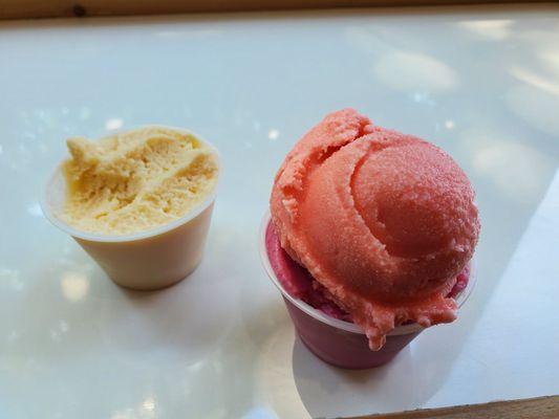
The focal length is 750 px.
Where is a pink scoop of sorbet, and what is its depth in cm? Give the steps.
Position in the image: (375, 222)
Opposite edges: (308, 132), (451, 321)
Apparent size = √((451 − 308)² + (321 − 132)²) = 237 px
Physical size ≈ 7.2 cm
Depth = focal length × physical size / apparent size = 750 × 7.2 / 237 = 22.8 cm
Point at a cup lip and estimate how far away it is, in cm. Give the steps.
Position in the image: (336, 321)
Opposite edges: (266, 272), (459, 306)
Apparent size = √((459 − 266)² + (306 − 272)²) = 196 px
Physical size ≈ 6.2 cm
Depth = focal length × physical size / apparent size = 750 × 6.2 / 196 = 23.7 cm
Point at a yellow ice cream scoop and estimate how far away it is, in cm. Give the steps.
Position in the image: (137, 203)
Opposite edges: (47, 189), (211, 214)
Apparent size = √((211 − 47)² + (214 − 189)²) = 166 px
Physical size ≈ 6.1 cm
Depth = focal length × physical size / apparent size = 750 × 6.1 / 166 = 27.6 cm
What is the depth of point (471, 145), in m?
0.366
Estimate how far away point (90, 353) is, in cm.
26.8
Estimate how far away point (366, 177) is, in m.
0.230
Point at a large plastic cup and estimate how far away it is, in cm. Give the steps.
Position in the image: (339, 331)
Opposite edges: (265, 270), (404, 346)
Apparent size = √((404 − 265)² + (346 − 270)²) = 158 px
Physical size ≈ 5.2 cm
Depth = focal length × physical size / apparent size = 750 × 5.2 / 158 = 24.7 cm
